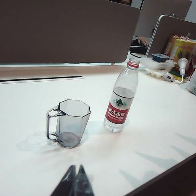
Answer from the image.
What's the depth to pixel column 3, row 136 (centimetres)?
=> 46.4
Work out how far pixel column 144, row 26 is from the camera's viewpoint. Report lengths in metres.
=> 1.382
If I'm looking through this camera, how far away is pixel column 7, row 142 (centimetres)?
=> 45.0
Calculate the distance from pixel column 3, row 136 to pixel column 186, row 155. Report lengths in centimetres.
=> 51.3
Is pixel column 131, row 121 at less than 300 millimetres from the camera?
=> no
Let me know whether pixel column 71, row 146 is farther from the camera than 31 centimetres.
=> yes
